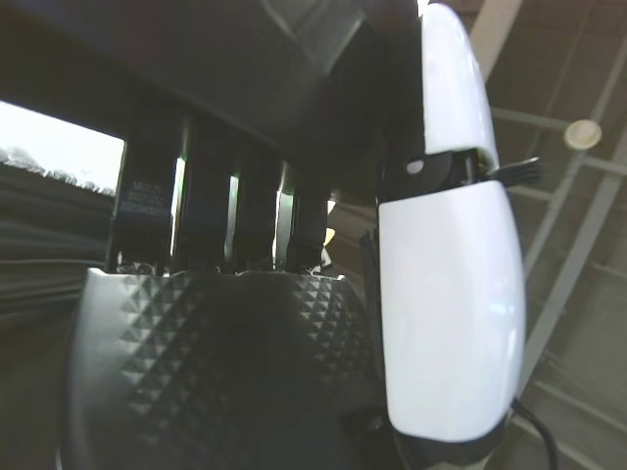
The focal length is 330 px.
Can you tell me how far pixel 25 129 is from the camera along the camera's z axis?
26.7cm

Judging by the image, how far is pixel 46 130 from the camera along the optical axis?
0.911 ft

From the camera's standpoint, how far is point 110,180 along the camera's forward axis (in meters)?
0.340

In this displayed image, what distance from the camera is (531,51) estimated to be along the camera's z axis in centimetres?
162.5

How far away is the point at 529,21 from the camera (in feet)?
5.325

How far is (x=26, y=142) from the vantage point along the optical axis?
273 mm
